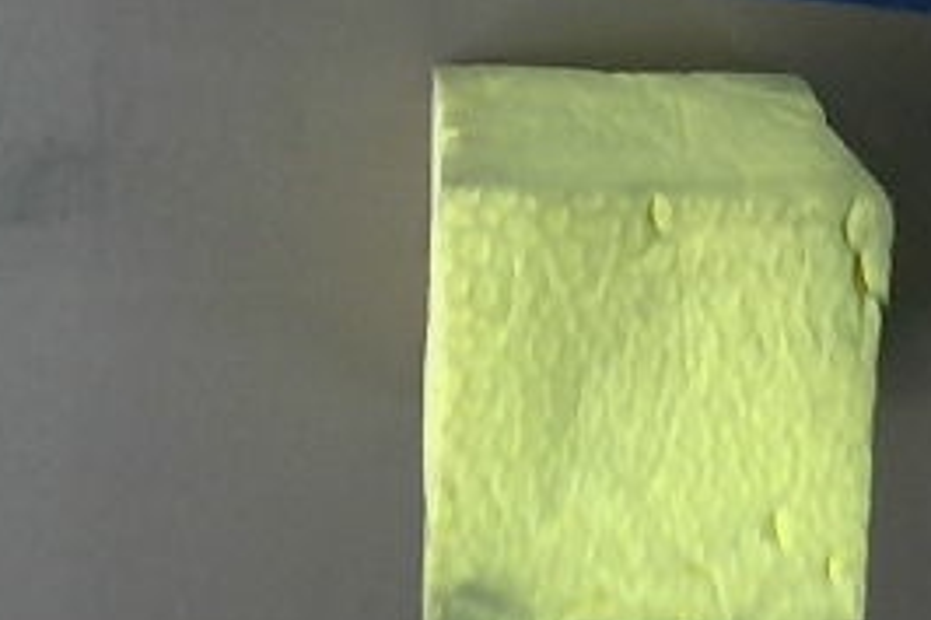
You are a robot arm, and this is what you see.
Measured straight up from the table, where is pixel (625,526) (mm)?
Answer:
64 mm.
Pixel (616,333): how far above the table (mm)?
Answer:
62 mm.
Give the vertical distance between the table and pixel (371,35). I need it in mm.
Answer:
0 mm.
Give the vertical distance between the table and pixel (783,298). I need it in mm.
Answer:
63 mm.
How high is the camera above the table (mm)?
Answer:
244 mm.
